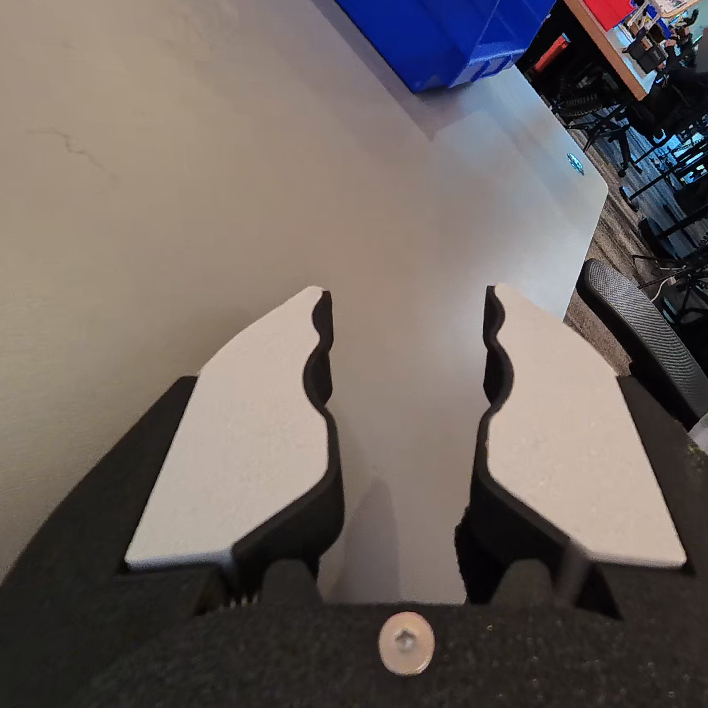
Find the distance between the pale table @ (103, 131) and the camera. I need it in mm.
185 millimeters
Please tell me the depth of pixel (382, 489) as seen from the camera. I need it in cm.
18.4 centimeters
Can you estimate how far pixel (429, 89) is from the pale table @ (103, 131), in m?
0.294 meters
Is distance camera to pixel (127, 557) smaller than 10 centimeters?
yep
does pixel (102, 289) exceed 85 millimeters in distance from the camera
yep
